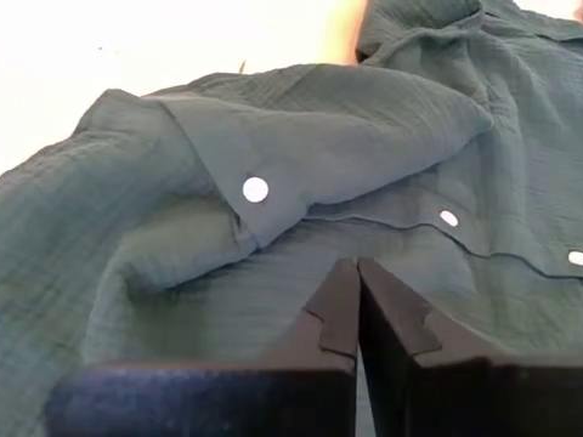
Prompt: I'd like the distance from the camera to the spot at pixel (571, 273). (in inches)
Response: 9.2 in

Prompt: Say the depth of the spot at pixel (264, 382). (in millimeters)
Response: 34 mm

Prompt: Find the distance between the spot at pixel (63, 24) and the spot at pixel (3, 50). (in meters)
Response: 0.039 m

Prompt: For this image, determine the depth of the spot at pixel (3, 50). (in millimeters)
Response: 237 mm

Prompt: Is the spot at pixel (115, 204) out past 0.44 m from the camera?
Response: no

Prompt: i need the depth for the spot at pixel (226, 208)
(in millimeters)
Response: 203 mm

